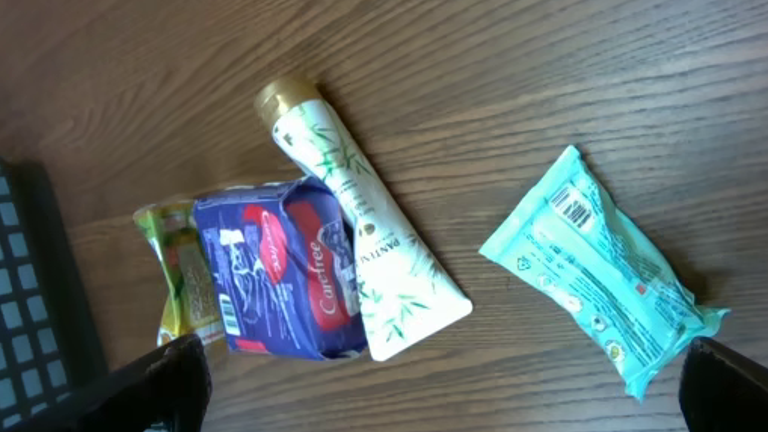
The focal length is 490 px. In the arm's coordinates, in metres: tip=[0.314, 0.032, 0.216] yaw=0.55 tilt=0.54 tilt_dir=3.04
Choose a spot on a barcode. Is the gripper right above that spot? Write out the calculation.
Barcode: pixel (571, 209)
Where the gripper would land: (598, 211)
Error right in the picture ≈ -0.016 m
Error up in the picture ≈ -0.001 m
Picture right, in the arm's axes = (cos(yaw), sin(yaw)) = (cos(0.55), sin(0.55)) = (0.853, 0.523)
Picture up, in the arm's axes = (-sin(yaw), cos(yaw)) = (-0.523, 0.853)
Move = error right · picture right + error up · picture up = -0.016 · (0.853, 0.523) + (-0.001) · (-0.523, 0.853) = (-0.013, -0.009) m
Target = tip + move = (0.314, 0.032) + (-0.013, -0.009) = (0.301, 0.023) m
Distance to move = √((-0.013)² + (-0.009)²) = 0.016 m
Lined up (within 0.02 m)? 0.016 < 0.02, so yes
